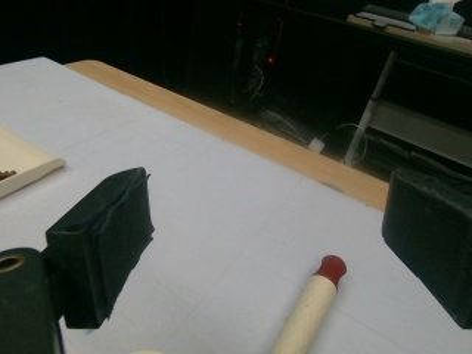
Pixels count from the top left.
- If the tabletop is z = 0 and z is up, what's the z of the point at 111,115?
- 0.0 cm
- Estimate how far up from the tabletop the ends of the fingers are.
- 15.1 cm
